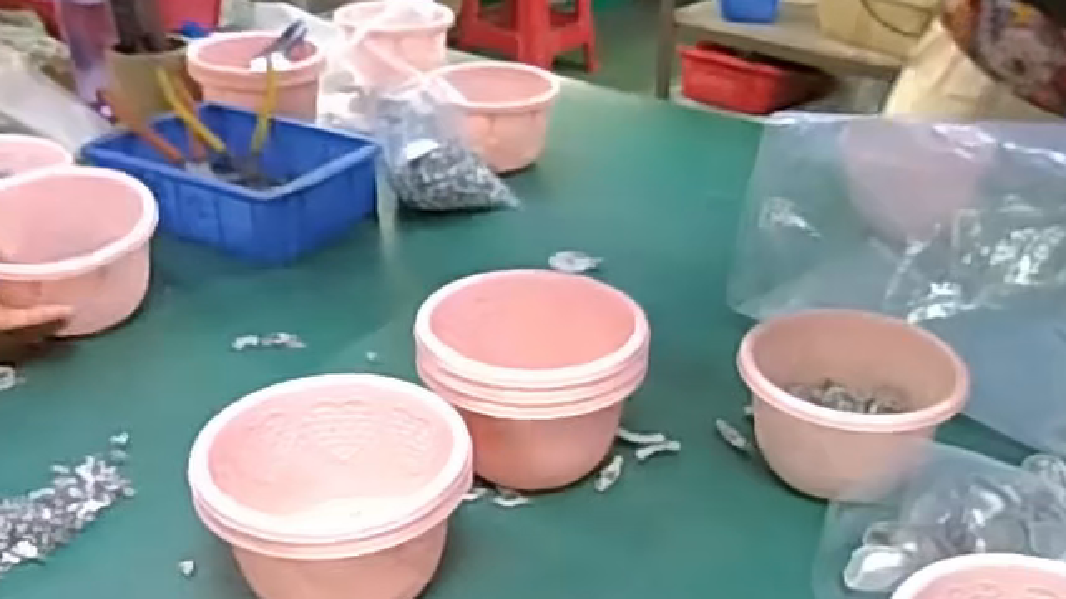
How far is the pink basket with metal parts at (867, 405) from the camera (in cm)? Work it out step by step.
Opposite edges: (738, 373), (969, 373)
Real size ≈ 15.9 cm
Size in the image = 969 - 738 = 231 px
Focal length ≈ 1120 px
Distance from the camera = focal length * real size / size in the image = 1120 * 15.9 / 231 = 77.1 cm
